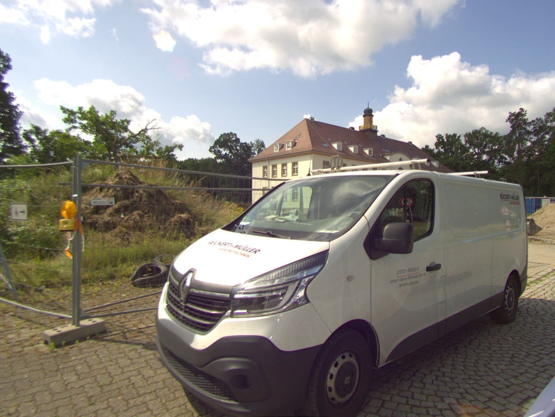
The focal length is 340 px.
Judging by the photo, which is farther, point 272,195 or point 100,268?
point 100,268

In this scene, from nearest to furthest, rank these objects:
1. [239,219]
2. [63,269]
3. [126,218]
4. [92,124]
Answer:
[239,219] < [63,269] < [126,218] < [92,124]

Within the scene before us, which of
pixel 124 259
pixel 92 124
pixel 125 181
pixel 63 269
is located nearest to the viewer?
pixel 63 269

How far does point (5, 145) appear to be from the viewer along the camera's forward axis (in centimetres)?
4271

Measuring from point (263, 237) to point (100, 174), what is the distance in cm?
1007

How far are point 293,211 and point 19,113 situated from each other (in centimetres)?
5258

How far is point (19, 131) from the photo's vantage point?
1805 inches

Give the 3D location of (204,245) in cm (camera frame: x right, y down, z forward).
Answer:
(-68, 33, 327)

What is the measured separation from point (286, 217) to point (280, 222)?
16 cm

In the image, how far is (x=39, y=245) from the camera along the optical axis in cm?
769

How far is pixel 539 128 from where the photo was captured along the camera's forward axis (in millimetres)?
75369

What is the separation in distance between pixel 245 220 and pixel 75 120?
213 ft

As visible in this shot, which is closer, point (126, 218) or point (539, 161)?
point (126, 218)

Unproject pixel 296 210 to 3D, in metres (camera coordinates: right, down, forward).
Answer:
(0.20, 0.01, 3.46)

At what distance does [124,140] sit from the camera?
58.2 metres

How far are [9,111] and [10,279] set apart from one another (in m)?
46.9

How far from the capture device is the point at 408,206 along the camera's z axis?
365 cm

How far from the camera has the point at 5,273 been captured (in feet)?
18.3

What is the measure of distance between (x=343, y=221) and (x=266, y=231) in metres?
0.71

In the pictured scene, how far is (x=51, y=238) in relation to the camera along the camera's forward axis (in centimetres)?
828

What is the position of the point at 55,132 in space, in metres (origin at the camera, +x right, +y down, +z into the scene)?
(-28.63, -9.37, 45.56)

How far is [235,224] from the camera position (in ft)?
12.7

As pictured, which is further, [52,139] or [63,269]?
[52,139]
